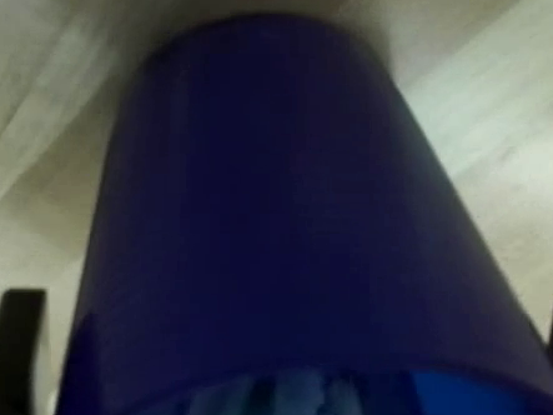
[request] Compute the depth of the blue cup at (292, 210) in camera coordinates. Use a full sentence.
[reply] The camera sees the blue cup at (292, 210) at a depth of 13.3 centimetres.
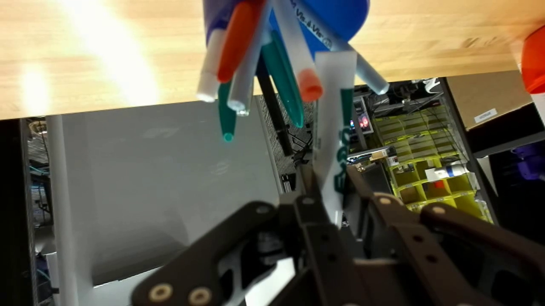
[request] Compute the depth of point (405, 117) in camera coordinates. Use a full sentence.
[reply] The camera sees point (405, 117) at a depth of 377.5 centimetres.
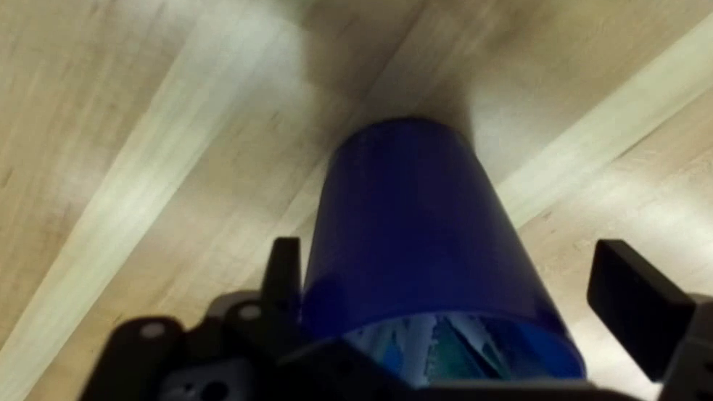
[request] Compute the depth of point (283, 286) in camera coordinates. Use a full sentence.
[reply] The camera sees point (283, 286) at a depth of 12.6 centimetres.
